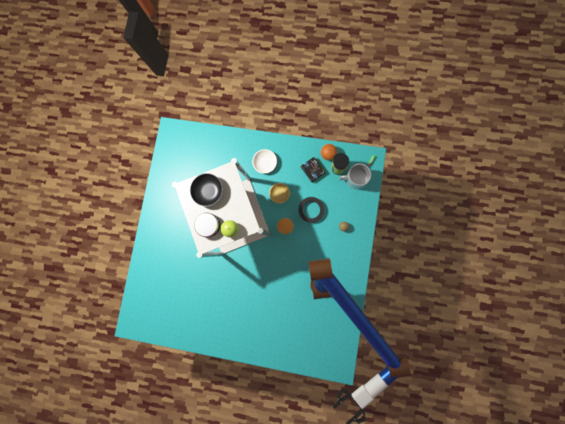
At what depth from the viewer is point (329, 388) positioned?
2096 mm

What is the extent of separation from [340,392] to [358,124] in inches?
64.56

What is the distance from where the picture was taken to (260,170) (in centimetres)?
149.7

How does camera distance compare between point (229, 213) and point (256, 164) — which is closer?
point (229, 213)

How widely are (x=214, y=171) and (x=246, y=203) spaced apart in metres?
0.167

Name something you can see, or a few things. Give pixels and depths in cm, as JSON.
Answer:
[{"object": "bowl", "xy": [264, 161], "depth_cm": 151.2}, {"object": "mug", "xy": [357, 177], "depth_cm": 147.1}, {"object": "box", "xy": [313, 169], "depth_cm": 146.4}, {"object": "can", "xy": [207, 225], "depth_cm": 114.5}]

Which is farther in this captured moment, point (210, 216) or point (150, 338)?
point (150, 338)

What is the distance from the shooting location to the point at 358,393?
1.268 metres

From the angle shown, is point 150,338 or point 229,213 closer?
point 229,213

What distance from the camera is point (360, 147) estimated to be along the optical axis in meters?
1.489

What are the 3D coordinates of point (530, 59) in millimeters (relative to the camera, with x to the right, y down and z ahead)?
(1638, -1012, 2231)

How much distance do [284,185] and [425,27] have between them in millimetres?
1720

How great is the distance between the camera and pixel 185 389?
85.15 inches

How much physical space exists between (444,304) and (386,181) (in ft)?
2.770

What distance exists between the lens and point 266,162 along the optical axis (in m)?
1.510

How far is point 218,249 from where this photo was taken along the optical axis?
1.487 meters

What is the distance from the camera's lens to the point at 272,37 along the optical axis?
2.392m

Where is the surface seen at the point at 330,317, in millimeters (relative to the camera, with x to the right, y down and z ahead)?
(203, 444, 1416)
